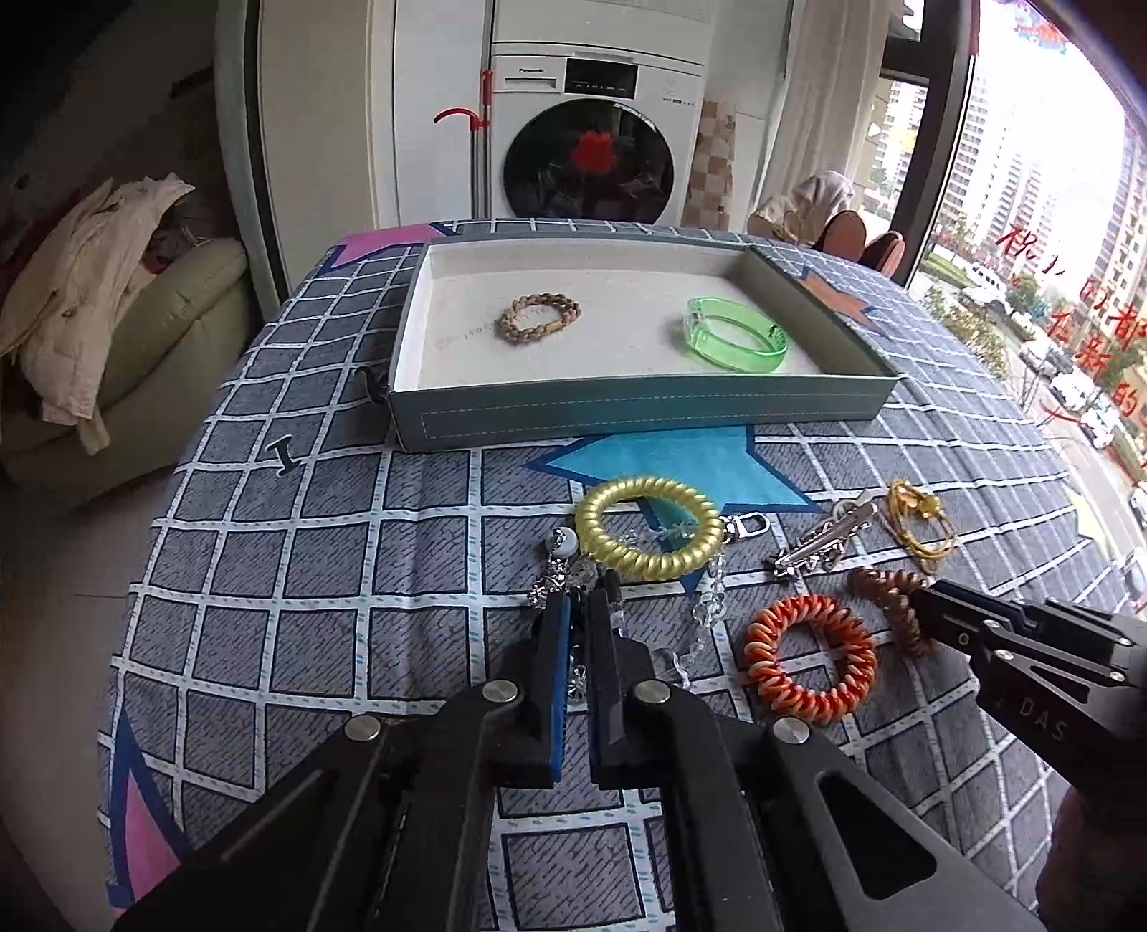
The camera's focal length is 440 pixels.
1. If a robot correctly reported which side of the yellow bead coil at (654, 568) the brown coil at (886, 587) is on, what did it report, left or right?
right
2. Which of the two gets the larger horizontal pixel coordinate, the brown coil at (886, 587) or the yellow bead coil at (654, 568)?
the brown coil
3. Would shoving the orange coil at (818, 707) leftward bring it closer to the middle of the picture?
yes
